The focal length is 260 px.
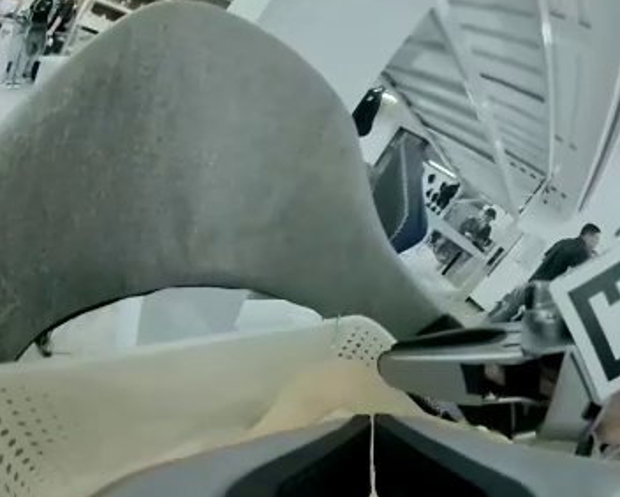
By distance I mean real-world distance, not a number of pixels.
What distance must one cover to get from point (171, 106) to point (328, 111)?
0.163 m

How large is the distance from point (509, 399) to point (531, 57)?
134.8 centimetres

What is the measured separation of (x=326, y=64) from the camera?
1.200 ft

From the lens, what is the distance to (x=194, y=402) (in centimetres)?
19.0

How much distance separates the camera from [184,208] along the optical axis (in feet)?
0.829

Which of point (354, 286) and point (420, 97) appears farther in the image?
point (420, 97)

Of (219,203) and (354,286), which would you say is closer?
(219,203)

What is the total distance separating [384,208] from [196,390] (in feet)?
1.420

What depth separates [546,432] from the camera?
3.26 inches

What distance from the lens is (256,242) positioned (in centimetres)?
31.1

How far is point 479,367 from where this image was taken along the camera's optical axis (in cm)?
12.2

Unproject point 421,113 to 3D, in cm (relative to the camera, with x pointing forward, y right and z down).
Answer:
(126.4, 55.2, -73.2)

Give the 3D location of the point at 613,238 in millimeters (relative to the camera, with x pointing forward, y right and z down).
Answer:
(2631, 4898, -373)

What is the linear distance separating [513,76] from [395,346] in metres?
1.516

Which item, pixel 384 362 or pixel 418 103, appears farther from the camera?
pixel 418 103

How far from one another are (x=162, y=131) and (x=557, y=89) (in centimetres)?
326.6

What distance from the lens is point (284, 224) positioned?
315mm

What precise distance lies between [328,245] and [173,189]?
0.178m

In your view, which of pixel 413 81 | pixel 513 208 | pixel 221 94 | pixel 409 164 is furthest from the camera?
pixel 513 208

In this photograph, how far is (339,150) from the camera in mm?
305

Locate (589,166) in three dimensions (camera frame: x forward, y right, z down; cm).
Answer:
(196.1, 305.3, -109.2)

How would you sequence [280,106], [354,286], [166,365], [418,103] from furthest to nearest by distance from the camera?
[418,103]
[354,286]
[280,106]
[166,365]

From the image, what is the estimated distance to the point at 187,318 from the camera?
52.1 centimetres
